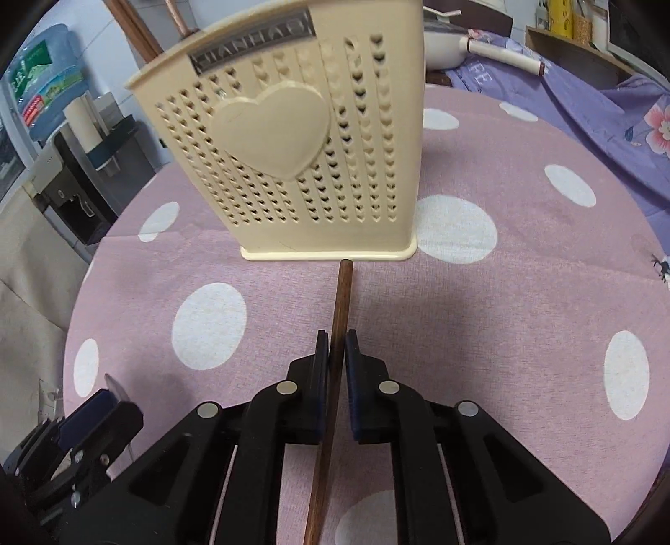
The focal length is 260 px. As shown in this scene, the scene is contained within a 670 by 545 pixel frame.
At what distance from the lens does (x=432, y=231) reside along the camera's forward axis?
0.176 metres

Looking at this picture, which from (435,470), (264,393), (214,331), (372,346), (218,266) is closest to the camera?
(435,470)

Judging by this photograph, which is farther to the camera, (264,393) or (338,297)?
(338,297)

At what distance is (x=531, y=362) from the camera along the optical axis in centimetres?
11.0

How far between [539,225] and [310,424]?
0.707ft

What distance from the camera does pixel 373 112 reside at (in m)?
0.088

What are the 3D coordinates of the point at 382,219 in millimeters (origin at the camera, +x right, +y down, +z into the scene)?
(27, -29, 141)

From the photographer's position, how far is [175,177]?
33.1cm

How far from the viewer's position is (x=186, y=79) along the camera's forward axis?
7.4 centimetres

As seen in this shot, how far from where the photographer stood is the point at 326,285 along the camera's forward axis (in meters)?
0.168

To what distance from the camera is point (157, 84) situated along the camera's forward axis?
0.242 ft

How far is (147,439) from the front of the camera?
0.392ft

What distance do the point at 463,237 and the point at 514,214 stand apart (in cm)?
5.9

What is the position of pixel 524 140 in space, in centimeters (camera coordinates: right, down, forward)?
(24.4, -16.7, 23.1)

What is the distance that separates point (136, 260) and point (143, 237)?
0.131ft

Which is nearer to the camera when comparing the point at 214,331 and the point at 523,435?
the point at 523,435

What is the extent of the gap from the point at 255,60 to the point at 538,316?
200mm

